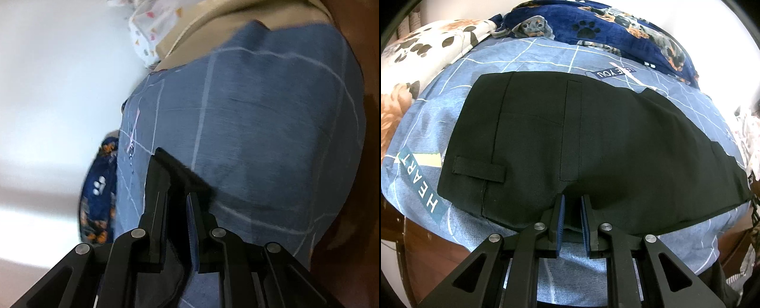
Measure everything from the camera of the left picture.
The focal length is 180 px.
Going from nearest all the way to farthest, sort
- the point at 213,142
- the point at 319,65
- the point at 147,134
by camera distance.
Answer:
the point at 319,65 → the point at 213,142 → the point at 147,134

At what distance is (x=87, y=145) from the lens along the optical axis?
0.674m

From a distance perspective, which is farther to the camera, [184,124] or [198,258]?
[184,124]

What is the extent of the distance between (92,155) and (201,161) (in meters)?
0.679

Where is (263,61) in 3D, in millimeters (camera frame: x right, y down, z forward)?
(55, -66, 112)

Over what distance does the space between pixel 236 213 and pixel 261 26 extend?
16.4 centimetres

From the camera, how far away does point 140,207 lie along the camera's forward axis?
1.042 ft

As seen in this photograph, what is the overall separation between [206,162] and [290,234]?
87 millimetres

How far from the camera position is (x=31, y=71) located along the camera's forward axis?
0.488 meters

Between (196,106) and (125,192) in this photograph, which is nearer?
(196,106)

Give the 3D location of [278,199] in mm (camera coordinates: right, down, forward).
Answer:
(54, 27, 98)

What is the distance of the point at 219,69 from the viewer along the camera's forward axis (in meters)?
0.140

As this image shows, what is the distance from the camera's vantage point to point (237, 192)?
11.9cm

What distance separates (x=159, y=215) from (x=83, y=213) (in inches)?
27.24

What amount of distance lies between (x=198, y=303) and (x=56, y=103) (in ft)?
2.607

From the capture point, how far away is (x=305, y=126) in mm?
91

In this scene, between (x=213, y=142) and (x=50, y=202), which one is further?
(x=50, y=202)

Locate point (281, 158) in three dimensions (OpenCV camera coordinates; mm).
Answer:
(55, 3, 99)

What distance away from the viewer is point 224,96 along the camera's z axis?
13.5 centimetres

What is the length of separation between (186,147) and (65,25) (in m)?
0.848

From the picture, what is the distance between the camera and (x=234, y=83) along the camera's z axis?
126mm

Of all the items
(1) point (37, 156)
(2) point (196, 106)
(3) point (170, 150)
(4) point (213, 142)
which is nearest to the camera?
(4) point (213, 142)

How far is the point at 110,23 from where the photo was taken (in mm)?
606
